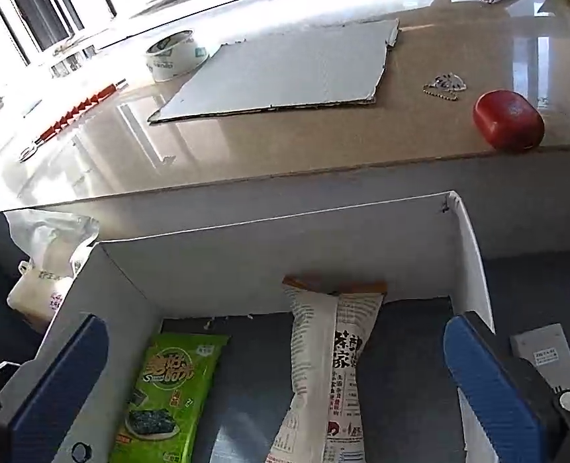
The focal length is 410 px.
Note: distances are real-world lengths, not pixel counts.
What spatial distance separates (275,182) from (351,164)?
6.0cm

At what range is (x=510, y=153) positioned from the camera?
0.820ft

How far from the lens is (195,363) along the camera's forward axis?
13.14 inches

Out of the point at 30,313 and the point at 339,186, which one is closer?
the point at 339,186

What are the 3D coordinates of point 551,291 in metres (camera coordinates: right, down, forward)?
(0.223, 0.054, 0.287)

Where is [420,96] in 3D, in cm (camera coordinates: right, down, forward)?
(11.8, -11.5, 32.6)

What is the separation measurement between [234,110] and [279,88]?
0.052 meters

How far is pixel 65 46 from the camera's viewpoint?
709mm

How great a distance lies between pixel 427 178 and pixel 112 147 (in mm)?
355

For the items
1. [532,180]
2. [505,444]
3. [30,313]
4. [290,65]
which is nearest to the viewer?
[505,444]

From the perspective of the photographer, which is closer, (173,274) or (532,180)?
(532,180)

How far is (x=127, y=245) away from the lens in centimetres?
31.3

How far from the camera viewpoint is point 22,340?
0.582 meters

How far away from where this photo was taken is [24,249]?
15.02 inches

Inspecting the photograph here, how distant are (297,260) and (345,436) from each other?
0.429 ft

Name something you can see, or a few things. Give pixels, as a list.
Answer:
- white box (472, 272)

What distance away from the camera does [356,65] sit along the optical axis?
388 millimetres

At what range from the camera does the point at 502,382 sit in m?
0.077
